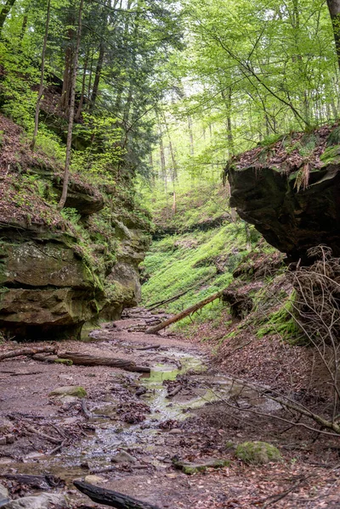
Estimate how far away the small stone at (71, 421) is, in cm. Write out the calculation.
Endpoints: (63, 422), (78, 419)
True span ≈ 26.0 cm
Span in the image = sqrt((78 - 63)^2 + (422 - 419)^2) = 15 px
Focal length ≈ 360 px
Depth = focal length * true span / span in the image = 360 * 26.0 / 15 = 624.0 cm
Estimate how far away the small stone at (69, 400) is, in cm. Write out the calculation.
Endpoints: (60, 400), (78, 399)
True span ≈ 35.7 cm
Span in the image = sqrt((78 - 60)^2 + (400 - 399)^2) = 18 px
Depth = focal length * true span / span in the image = 360 * 35.7 / 18 = 714.0 cm
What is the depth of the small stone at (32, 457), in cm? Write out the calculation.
Endpoints: (23, 458), (44, 454)
True span ≈ 29.1 cm
Span in the image = sqrt((44 - 23)^2 + (458 - 454)^2) = 21 px
Depth = focal length * true span / span in the image = 360 * 29.1 / 21 = 498.9 cm
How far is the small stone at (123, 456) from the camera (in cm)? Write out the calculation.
Endpoints: (111, 458), (136, 459)
True span ≈ 34.2 cm
Span in the image = sqrt((136 - 111)^2 + (459 - 458)^2) = 25 px
Depth = focal length * true span / span in the image = 360 * 34.2 / 25 = 492.5 cm
